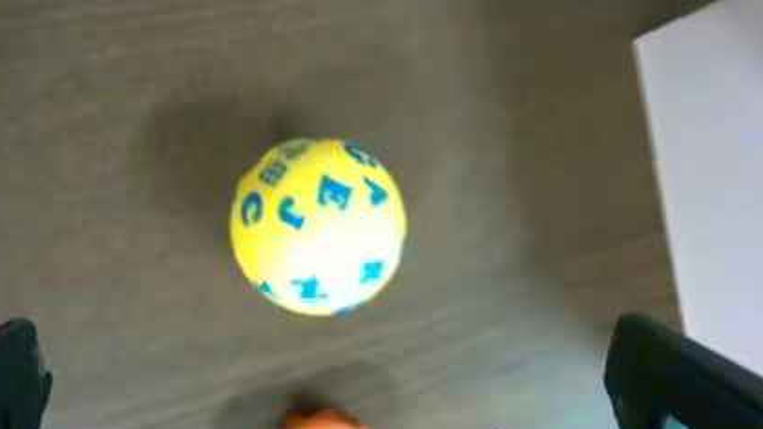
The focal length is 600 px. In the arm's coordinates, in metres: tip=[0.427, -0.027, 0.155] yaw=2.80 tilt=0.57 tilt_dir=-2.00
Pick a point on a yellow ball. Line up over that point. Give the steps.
Yellow ball: at (316, 219)
Where the gripper would land: (313, 276)
Offset right in the picture ≈ 0.001 m
Offset up in the picture ≈ 0.019 m
Picture right, in the arm's axes = (cos(yaw), sin(yaw)) = (cos(2.80), sin(2.80)) = (-0.942, 0.335)
Picture up, in the arm's axes = (-sin(yaw), cos(yaw)) = (-0.335, -0.942)
Move = offset right × picture right + offset up × picture up = 0.001 × (-0.942, 0.335) + 0.019 × (-0.335, -0.942) = (-0.007, -0.018) m
Target = tip + move = (0.427, -0.027) + (-0.007, -0.018) = (0.420, -0.045) m
Distance to move = √((-0.007)² + (-0.018)²) = 0.019 m
Already lined up (within 0.02 m)? 0.019 < 0.02, so yes
